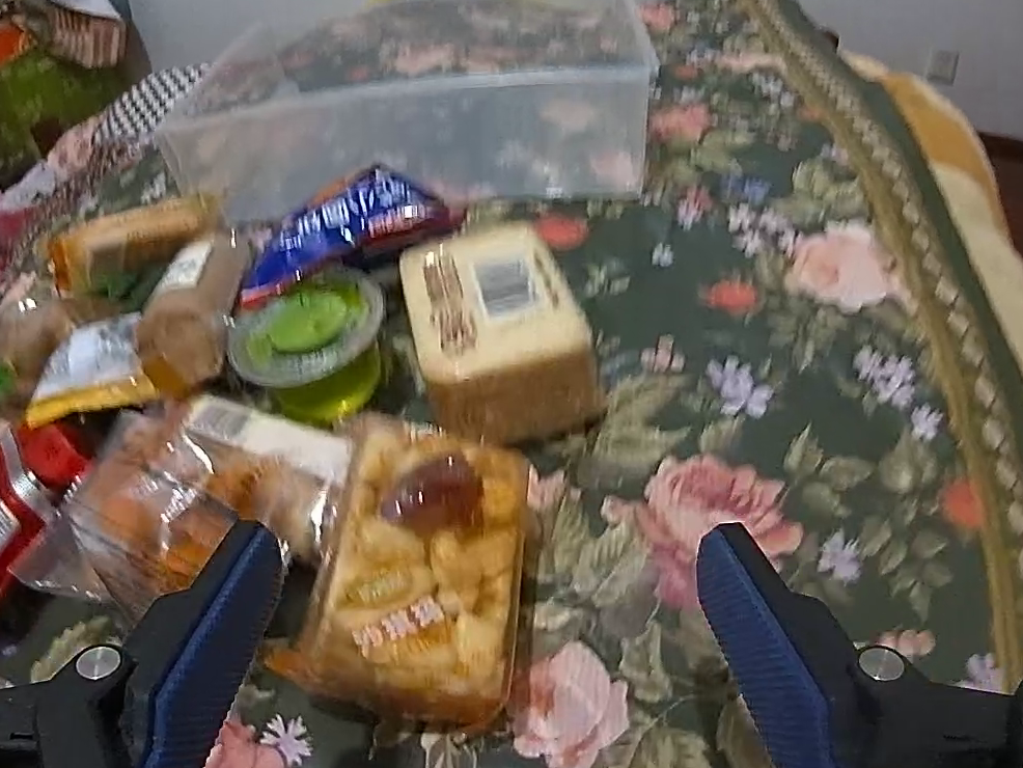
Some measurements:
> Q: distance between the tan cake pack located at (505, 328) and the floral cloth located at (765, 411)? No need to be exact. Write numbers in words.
nine centimetres
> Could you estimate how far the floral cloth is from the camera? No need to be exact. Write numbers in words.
twenty centimetres
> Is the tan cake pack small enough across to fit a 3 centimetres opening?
no
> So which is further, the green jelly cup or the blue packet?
the blue packet
